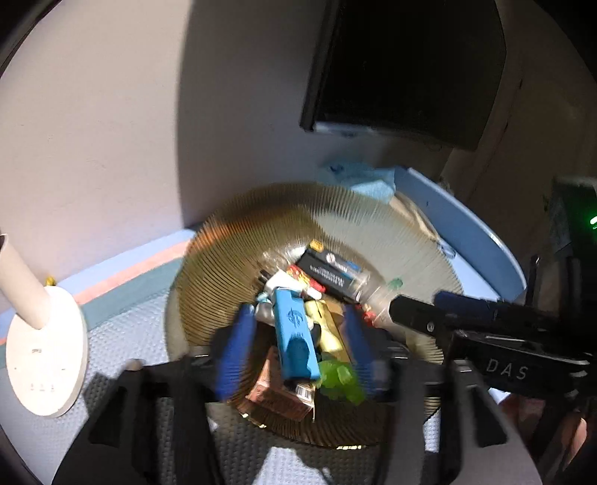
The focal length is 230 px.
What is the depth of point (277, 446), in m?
0.131
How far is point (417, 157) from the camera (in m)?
0.622
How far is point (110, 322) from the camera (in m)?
0.162
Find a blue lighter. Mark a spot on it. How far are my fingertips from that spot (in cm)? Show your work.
Where the fingertips would meet: pixel (295, 308), depth ≈ 13.1 cm
Blue lighter: pixel (294, 335), depth ≈ 15.0 cm
Ahead = object depth - fingertip depth = 15.0 - 13.1 = 1.9 cm
Right of the fingertips ≈ -0.1 cm
Down from the fingertips ≈ 2.5 cm
Distance = √(ahead² + right² + down²) = √(1.9² + (-0.1)² + 2.5²) = 3.1 cm
